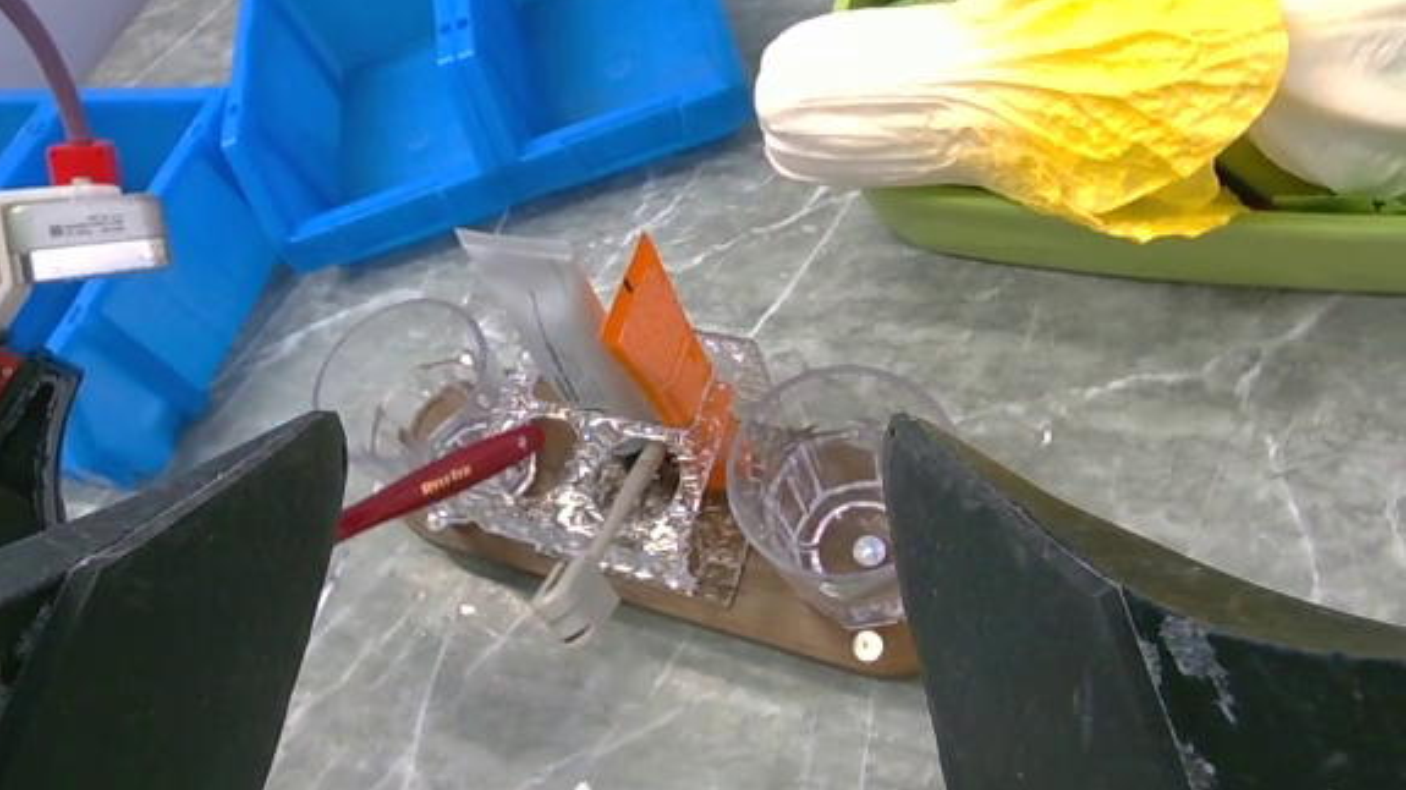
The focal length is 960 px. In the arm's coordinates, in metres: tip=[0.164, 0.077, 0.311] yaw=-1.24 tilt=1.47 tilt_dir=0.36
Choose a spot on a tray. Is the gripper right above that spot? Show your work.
Tray: pixel (1277, 250)
Going straight down, the gripper lands at: (855, 760)
Offset right in the image ≈ 0.205 m
Offset up in the image ≈ 0.183 m
Image right, in the arm's axes = (cos(yaw), sin(yaw)) = (cos(-1.24), sin(-1.24)) = (0.325, -0.946)
Image up, in the arm's axes = (-sin(yaw), cos(yaw)) = (0.946, 0.325)
Move = offset right × image right + offset up × image up = 0.205 × (0.325, -0.946) + 0.183 × (0.946, 0.325) = (0.240, -0.134) m
Target = tip + move = (0.164, 0.077) + (0.240, -0.134) = (0.404, -0.057) m
Length of the move = √(0.240² + (-0.134)²) = 0.275 m
Lined up (within 0.02 m)? 0.275 ≥ 0.02, so no
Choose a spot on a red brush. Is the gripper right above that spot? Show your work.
Red brush: pixel (485, 458)
Going straight down, the gripper lands at: (855, 760)
Offset right in the image ≈ -0.116 m
Offset up in the image ≈ 0.094 m
Image right, in the arm's axes = (cos(yaw), sin(yaw)) = (cos(-1.24), sin(-1.24)) = (0.325, -0.946)
Image up, in the arm's axes = (-sin(yaw), cos(yaw)) = (0.946, 0.325)
Move = offset right × image right + offset up × image up = -0.116 × (0.325, -0.946) + 0.094 × (0.946, 0.325) = (0.051, 0.140) m
Target = tip + move = (0.164, 0.077) + (0.051, 0.140) = (0.215, 0.217) m
Length of the move = √(0.051² + 0.140²) = 0.149 m
Lined up (within 0.02 m)? 0.149 ≥ 0.02, so no
